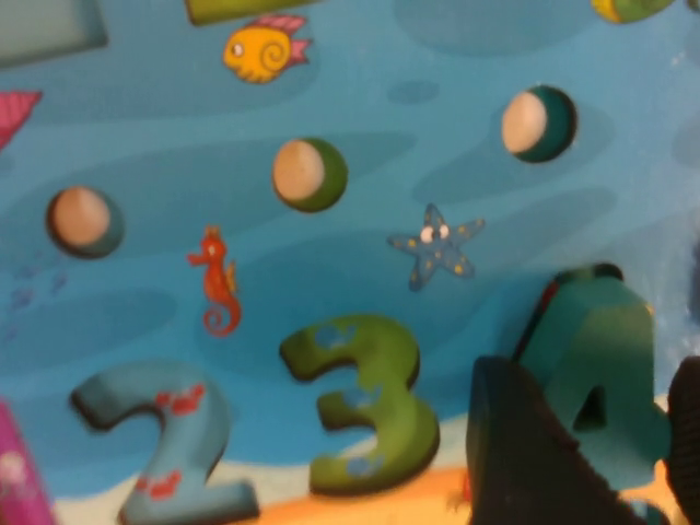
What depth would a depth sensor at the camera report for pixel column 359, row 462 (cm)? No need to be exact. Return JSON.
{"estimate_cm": 13}
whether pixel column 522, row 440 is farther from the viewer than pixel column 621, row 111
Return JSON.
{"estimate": false}
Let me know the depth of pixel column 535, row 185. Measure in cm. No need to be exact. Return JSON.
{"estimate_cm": 11}
